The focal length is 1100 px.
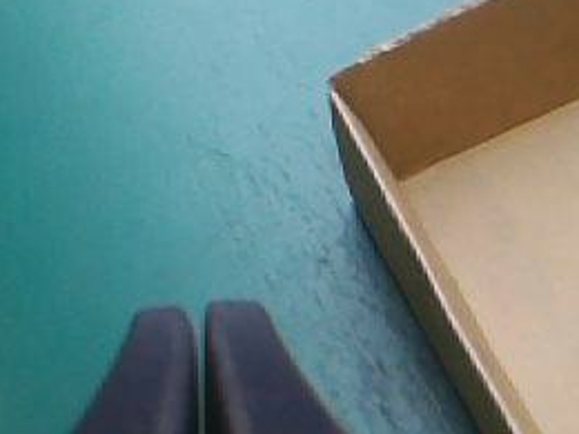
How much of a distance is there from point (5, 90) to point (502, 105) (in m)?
0.261

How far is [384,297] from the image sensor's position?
499 mm

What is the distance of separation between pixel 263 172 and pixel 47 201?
4.35 inches

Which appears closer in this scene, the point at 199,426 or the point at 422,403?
the point at 199,426

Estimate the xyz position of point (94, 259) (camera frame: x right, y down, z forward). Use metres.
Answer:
(-0.094, 0.021, 0.530)

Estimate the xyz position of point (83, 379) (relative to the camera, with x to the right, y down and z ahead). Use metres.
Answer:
(-0.094, 0.074, 0.506)

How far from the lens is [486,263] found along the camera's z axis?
497 millimetres

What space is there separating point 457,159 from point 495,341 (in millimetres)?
88

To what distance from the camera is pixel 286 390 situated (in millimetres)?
98

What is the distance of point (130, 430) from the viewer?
0.091 meters

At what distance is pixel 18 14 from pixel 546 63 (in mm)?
291

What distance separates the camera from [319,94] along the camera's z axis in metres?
0.549

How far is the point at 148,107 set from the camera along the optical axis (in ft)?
1.841

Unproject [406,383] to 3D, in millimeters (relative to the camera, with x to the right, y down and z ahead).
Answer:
(48, 70, 483)

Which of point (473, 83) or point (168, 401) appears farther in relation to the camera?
point (473, 83)

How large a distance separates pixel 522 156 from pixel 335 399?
14.0 centimetres

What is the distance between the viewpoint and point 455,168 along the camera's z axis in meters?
0.518

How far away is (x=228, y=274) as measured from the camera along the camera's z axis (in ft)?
1.693

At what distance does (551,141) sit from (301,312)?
0.454 ft

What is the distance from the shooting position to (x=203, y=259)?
20.51 inches
